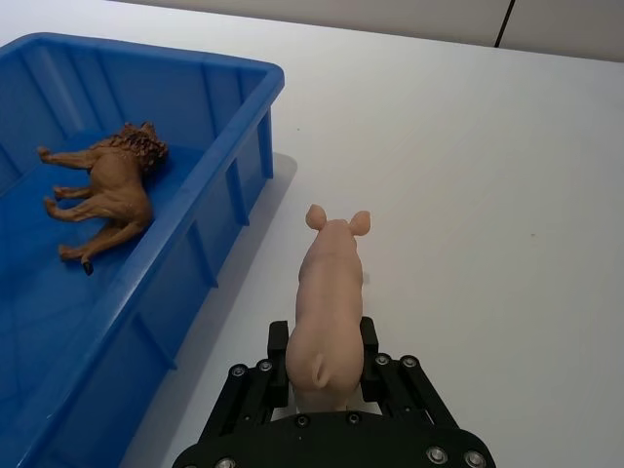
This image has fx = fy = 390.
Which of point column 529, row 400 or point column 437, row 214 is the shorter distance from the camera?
That's point column 529, row 400.
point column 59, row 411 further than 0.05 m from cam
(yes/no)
yes
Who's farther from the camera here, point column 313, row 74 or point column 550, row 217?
Looks like point column 313, row 74.
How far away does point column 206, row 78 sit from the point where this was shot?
I'd say 0.238 m.
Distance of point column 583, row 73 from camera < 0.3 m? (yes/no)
no
